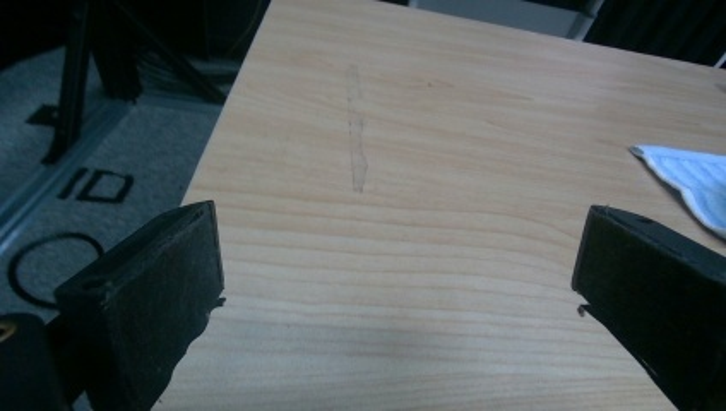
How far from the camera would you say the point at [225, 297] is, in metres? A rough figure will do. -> Depth: 0.14 m.
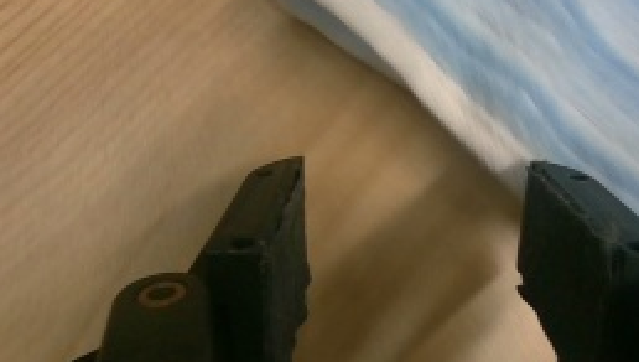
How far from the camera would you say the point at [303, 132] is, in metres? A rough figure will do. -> Depth: 0.12 m.
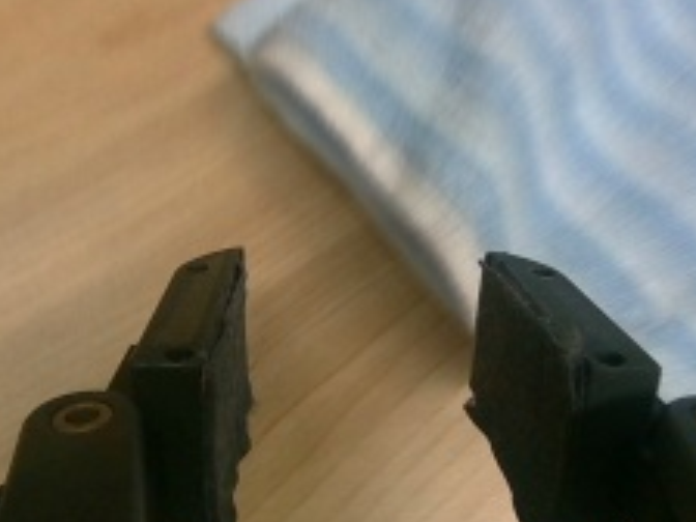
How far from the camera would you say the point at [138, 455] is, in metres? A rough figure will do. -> Depth: 0.06 m.
